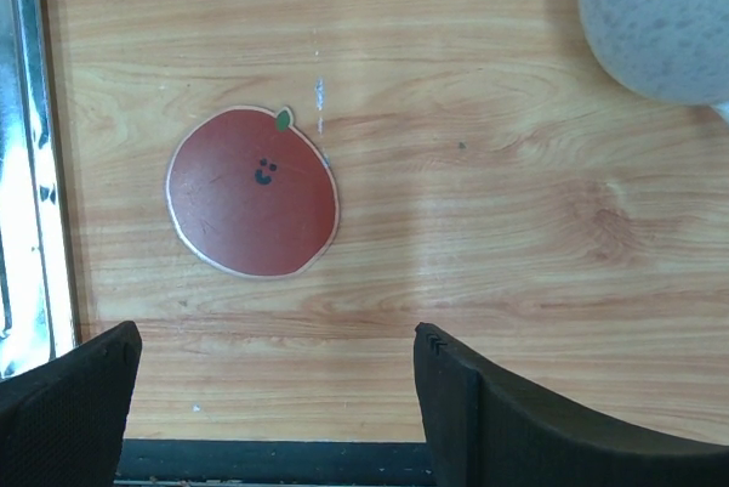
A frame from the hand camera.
Input: Length of the straight line joining the speckled white mug at (701, 43) and the red apple coaster at (251, 185) (mm)? Digits only.
Output: 181
Input: Find the true width of the red apple coaster. Report lengths in mm. Digits only.
Output: 82
Input: Along the viewing direction, how far away is the speckled white mug (mm)? Digits only.
Output: 164
